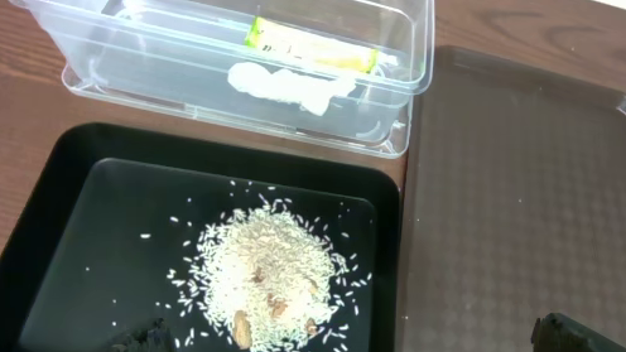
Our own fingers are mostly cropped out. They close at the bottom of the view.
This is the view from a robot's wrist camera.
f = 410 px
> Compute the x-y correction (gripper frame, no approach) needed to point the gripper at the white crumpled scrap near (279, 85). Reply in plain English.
The alignment correction needed for the white crumpled scrap near (279, 85) in the gripper's own frame is 5.9 centimeters to the left and 0.3 centimeters up.
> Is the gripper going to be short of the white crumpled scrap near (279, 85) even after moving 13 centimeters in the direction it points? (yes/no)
Yes.
